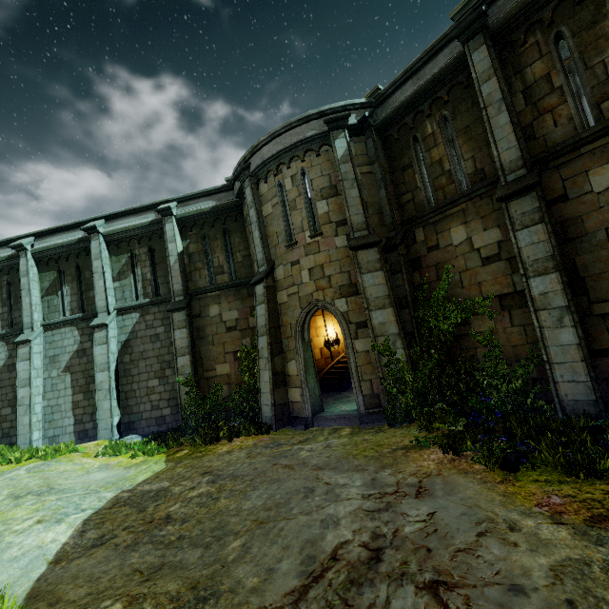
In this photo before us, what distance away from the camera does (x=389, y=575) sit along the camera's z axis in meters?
3.22

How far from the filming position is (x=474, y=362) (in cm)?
820

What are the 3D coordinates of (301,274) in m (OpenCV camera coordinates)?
(-0.12, -1.05, 10.68)

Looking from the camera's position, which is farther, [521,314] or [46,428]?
[46,428]

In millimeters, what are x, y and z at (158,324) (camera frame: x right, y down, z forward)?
(-6498, 868, 13547)

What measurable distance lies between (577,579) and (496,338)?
594cm

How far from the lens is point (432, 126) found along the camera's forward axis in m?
9.22

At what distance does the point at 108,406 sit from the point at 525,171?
16093 mm

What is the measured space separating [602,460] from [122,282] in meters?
16.3

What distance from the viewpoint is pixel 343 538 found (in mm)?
3961

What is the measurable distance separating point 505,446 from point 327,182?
8920 mm

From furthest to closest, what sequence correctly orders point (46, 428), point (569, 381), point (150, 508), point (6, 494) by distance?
point (46, 428), point (6, 494), point (569, 381), point (150, 508)

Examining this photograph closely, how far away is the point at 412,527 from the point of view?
3.90m

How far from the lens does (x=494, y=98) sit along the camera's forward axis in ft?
24.8

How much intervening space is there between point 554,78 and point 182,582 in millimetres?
11586

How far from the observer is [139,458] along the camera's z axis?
9.79m

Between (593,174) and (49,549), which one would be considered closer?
(49,549)

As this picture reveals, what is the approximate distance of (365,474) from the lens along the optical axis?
5617 mm

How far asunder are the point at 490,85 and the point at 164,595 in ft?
37.7

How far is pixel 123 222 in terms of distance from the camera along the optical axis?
47.0 ft

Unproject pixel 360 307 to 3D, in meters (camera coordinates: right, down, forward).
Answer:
(1.78, 0.11, 9.73)

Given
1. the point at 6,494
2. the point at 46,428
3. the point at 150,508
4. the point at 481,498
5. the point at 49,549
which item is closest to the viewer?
the point at 481,498

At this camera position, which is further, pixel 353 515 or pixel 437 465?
pixel 437 465
